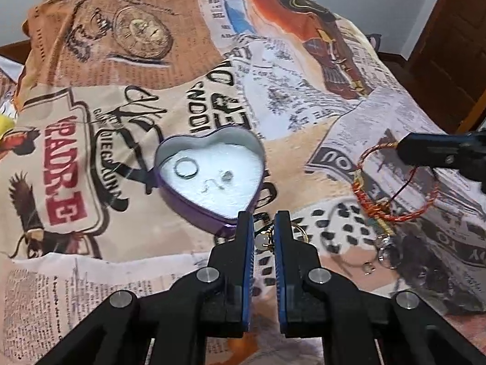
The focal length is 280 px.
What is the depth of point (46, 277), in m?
0.150
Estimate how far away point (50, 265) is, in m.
0.157
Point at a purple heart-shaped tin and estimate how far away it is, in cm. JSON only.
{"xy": [214, 219], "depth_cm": 21.5}
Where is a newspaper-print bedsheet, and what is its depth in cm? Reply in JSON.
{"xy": [80, 267], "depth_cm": 16.8}
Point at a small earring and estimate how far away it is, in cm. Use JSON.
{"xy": [226, 177], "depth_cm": 24.6}
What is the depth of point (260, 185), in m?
0.239
